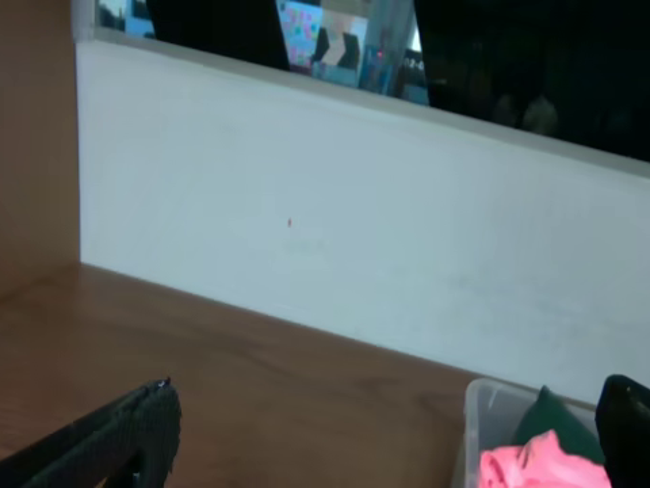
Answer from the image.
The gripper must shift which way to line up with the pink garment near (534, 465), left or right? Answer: right
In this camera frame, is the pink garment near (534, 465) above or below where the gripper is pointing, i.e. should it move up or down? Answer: down
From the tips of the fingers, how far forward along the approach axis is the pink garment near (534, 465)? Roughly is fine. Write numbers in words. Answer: seventeen centimetres
